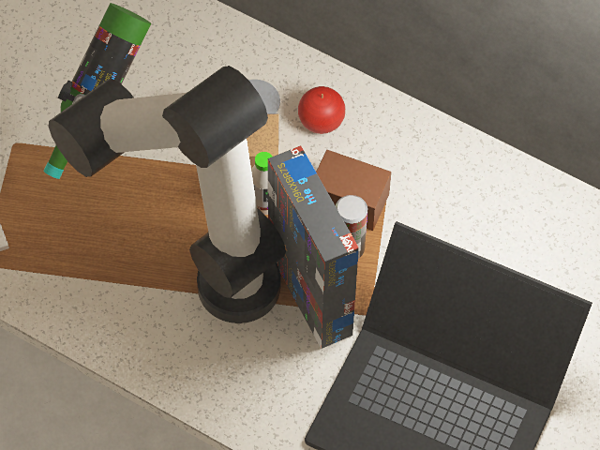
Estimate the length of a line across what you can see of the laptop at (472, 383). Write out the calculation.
Actual size ≈ 33.2 cm
Edge pixels: (358, 336), (548, 415)
Size in pixels = sqrt((548 - 358)^2 + (415 - 336)^2) = 206 px
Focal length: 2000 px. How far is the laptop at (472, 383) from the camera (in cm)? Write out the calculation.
Depth = focal length * actual size / size in pixels = 2000 * 33.2 / 206 = 322.3 cm
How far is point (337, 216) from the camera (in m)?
3.043
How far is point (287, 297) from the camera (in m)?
3.301
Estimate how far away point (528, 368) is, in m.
3.175
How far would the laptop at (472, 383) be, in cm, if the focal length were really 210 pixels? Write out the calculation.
Depth = focal length * actual size / size in pixels = 210 * 33.2 / 206 = 33.8 cm
